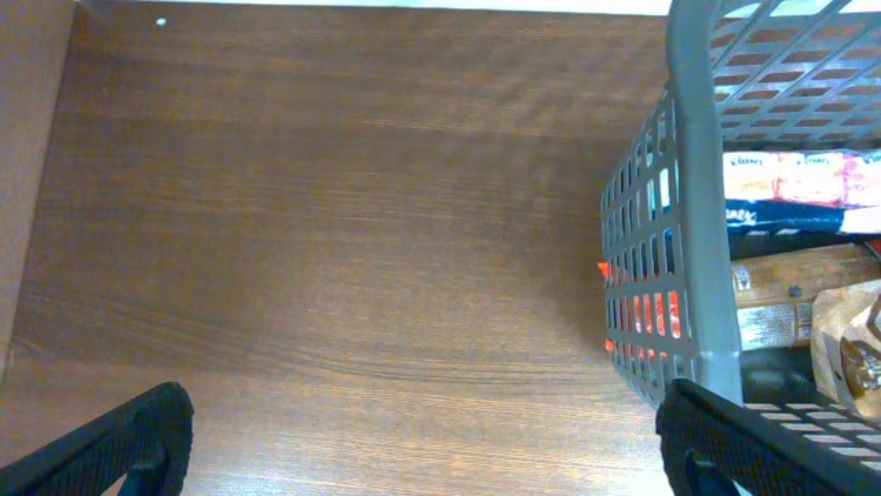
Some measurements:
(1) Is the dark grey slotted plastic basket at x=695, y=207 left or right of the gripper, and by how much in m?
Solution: Right: 0.108 metres.
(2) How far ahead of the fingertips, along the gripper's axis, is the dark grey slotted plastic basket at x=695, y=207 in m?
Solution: 0.107 metres.
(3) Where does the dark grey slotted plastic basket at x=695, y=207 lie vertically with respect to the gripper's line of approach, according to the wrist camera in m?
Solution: Up: 0.005 metres.
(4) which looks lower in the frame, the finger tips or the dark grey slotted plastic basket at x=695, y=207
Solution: The finger tips.
